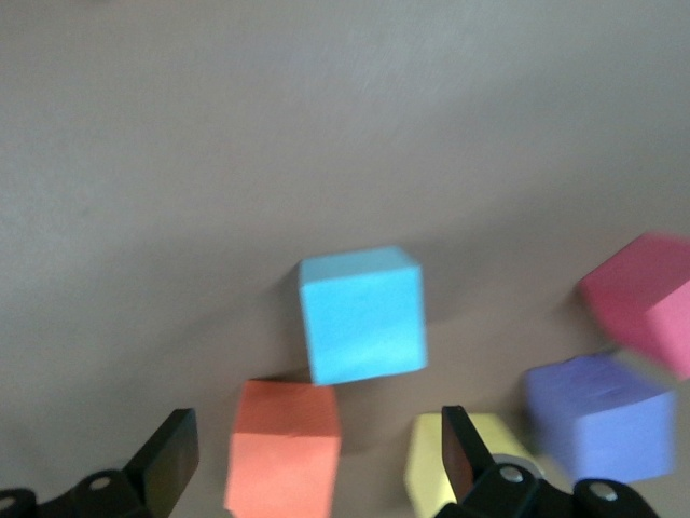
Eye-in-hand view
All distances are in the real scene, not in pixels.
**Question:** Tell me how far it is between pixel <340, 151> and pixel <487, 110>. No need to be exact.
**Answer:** 0.10 m

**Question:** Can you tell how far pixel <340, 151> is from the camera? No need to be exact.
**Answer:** 0.25 m

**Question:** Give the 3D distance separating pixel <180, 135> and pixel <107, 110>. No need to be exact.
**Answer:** 0.04 m

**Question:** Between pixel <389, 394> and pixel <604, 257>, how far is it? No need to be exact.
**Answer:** 0.18 m

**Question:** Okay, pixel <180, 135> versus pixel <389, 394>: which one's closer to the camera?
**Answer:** Pixel <180, 135>

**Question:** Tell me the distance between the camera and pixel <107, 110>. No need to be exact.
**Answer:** 0.23 m

